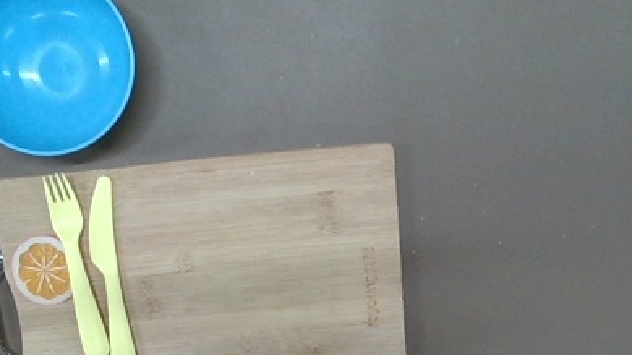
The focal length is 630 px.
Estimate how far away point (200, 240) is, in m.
0.519
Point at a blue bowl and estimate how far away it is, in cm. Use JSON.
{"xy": [41, 57], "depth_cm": 49.0}
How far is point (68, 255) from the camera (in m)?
0.513
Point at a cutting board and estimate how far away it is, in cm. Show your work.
Pixel: (222, 290)
Edge pixels: (19, 313), (400, 280)
Span in pixels = √((400 − 19)² + (313 − 280)²) = 382 px
Real span ≈ 32.2 cm
Distance from the camera = focal length × real span / span in pixels = 630 × 32.2 / 382 = 53.1 cm
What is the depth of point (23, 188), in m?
0.509
